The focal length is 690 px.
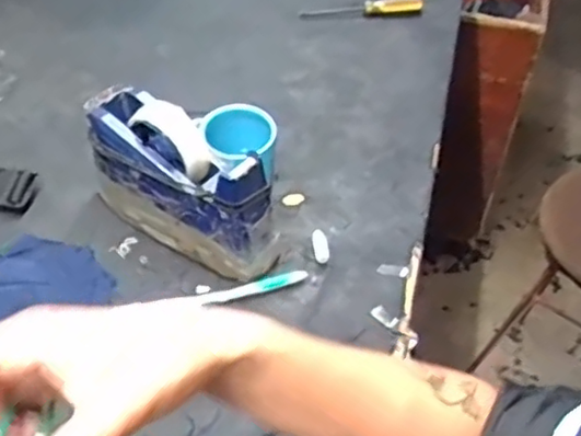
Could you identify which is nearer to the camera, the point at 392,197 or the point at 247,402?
the point at 247,402

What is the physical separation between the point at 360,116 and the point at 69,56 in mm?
399

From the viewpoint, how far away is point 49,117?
0.823 metres

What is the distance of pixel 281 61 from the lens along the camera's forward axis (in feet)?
2.918

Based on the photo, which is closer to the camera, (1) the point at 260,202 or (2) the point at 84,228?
(1) the point at 260,202

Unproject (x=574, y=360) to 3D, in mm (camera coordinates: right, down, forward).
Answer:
(655, 329, 1567)

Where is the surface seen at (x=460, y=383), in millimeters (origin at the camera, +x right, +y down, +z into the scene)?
(98, 96, 395)

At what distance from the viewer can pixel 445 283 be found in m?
1.708

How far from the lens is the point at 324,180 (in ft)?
2.498

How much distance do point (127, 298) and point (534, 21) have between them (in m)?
1.004

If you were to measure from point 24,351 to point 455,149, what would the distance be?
4.538ft

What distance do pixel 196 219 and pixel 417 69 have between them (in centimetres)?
42.3

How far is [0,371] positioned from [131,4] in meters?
0.872

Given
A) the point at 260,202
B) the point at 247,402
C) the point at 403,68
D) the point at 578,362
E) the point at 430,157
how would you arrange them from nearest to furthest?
the point at 247,402 < the point at 260,202 < the point at 430,157 < the point at 403,68 < the point at 578,362

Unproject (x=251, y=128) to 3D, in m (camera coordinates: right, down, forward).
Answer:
(-0.040, -0.092, 0.710)

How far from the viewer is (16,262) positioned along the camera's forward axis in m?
0.657

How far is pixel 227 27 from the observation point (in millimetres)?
941

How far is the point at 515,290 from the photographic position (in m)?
1.682

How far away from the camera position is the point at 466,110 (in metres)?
1.443

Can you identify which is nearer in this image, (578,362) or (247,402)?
(247,402)

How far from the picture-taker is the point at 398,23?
982 mm

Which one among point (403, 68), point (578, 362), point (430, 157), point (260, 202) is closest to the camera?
point (260, 202)

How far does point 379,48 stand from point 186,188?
0.413m
